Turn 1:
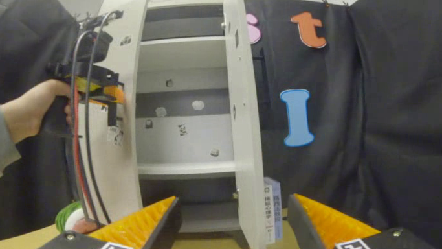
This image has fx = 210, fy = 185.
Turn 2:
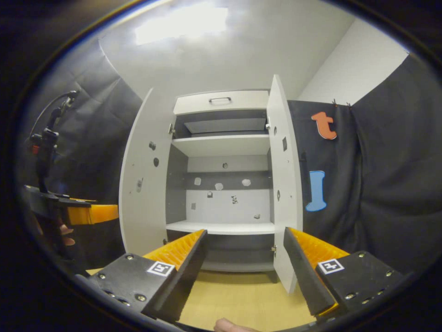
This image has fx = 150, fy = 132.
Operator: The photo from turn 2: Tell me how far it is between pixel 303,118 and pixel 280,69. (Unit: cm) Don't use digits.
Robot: One hundred twenty-four centimetres
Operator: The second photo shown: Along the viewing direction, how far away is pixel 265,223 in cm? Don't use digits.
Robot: Sixty-one centimetres
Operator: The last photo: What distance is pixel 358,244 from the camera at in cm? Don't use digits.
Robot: Fifty-one centimetres
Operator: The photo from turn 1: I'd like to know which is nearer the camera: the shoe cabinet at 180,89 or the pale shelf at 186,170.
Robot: The pale shelf
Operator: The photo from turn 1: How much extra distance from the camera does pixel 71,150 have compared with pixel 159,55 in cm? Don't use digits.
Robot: Thirty centimetres
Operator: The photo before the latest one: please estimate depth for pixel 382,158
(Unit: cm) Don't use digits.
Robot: Sixty-nine centimetres
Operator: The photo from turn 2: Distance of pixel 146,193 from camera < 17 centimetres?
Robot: No
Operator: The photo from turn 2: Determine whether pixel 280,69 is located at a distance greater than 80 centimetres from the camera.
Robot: Yes
